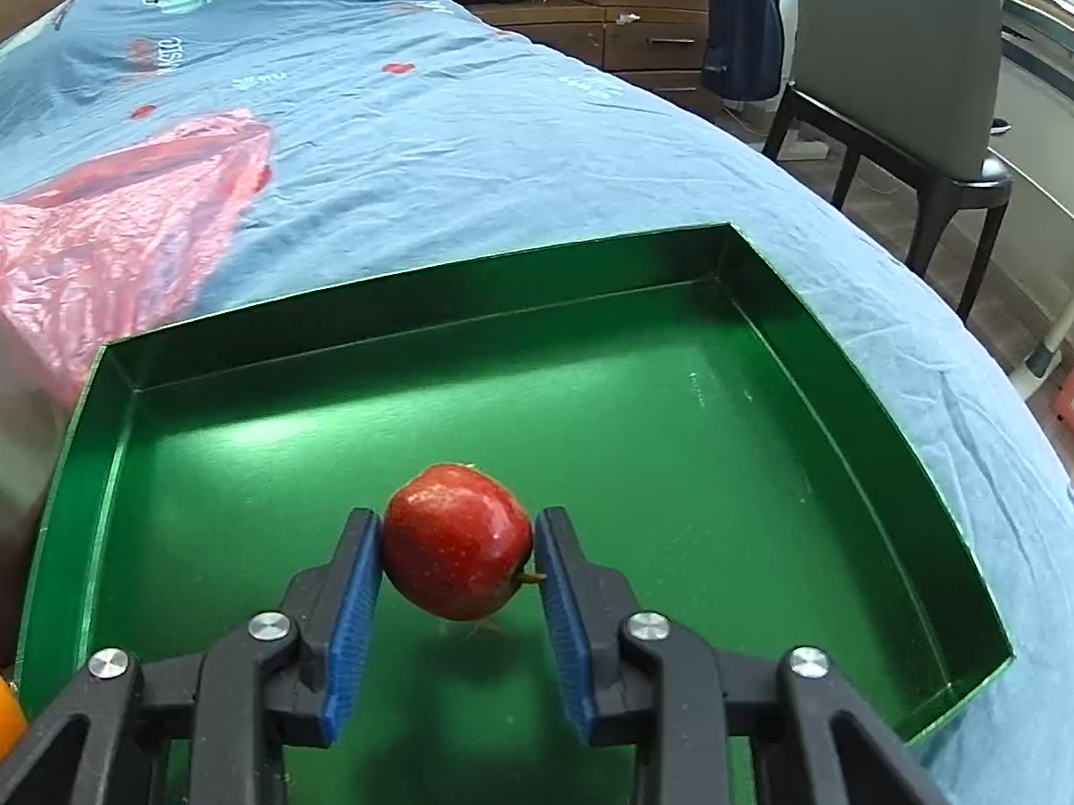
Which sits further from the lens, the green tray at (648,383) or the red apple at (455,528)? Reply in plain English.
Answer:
Of the red apple at (455,528) and the green tray at (648,383), the one farther from the camera is the green tray.
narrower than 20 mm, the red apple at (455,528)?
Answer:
No
